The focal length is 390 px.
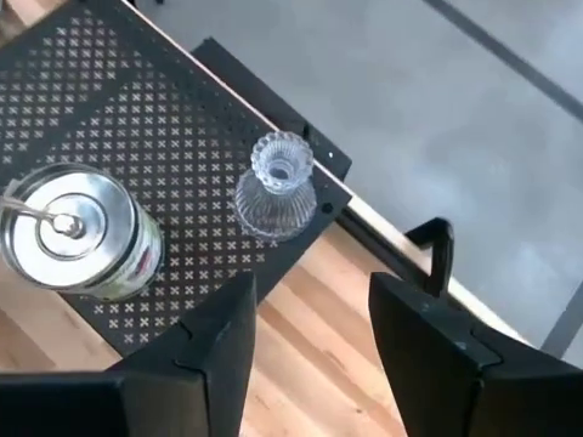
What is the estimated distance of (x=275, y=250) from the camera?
0.316m

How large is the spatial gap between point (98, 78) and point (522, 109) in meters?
1.596

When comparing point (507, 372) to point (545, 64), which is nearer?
point (507, 372)

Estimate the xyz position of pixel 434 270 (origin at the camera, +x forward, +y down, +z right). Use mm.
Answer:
(443, 58, 159)

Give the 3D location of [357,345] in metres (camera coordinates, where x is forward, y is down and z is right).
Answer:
(0.437, 0.140, 0.073)

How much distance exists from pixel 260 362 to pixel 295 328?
5.2cm

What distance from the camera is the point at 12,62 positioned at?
33.0 cm

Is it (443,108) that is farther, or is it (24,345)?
(443,108)

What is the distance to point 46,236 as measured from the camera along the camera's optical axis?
212mm

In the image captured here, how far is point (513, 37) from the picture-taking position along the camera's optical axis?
5.219 ft

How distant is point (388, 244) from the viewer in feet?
1.478

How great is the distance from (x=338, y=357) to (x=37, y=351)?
31.7 cm

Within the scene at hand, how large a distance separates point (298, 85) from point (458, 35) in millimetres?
689

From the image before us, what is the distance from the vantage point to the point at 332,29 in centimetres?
153.0

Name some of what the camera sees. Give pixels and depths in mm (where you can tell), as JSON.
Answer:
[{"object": "black perforated stand", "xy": [117, 121], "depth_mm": 328}, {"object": "clear glass candle stick holder", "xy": [277, 188]}, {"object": "silvery lidded tin", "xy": [74, 231], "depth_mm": 215}]

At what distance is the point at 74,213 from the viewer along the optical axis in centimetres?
21.8

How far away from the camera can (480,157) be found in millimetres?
1430

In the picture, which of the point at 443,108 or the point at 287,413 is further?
the point at 443,108
